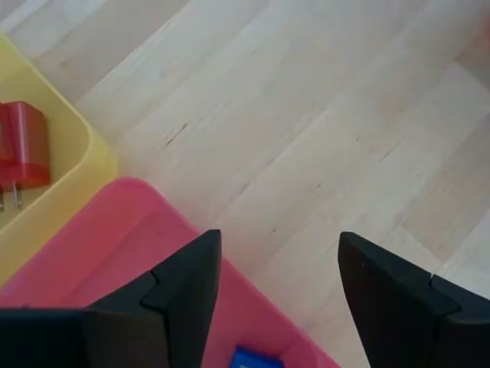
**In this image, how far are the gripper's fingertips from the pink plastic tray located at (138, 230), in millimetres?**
157 mm

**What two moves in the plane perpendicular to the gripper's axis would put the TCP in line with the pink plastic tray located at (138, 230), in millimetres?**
left 89 mm, down 55 mm

